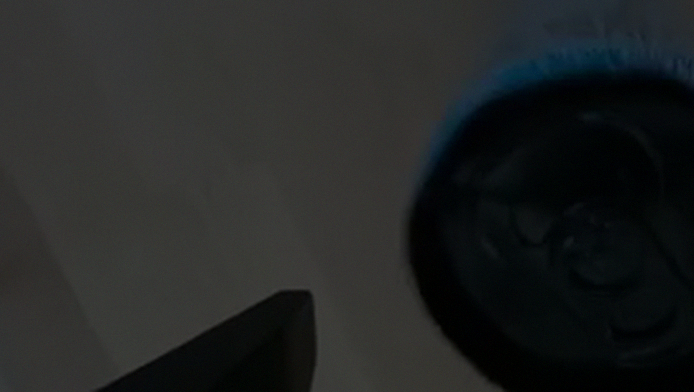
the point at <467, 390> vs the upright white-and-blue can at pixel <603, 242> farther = point at <467, 390>
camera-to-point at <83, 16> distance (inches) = 11
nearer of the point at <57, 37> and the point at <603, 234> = point at <603, 234>
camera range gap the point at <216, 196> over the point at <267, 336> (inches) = 8
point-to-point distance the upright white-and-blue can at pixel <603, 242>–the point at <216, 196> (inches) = 8
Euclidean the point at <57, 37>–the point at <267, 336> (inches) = 9
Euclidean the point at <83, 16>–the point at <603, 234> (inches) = 9
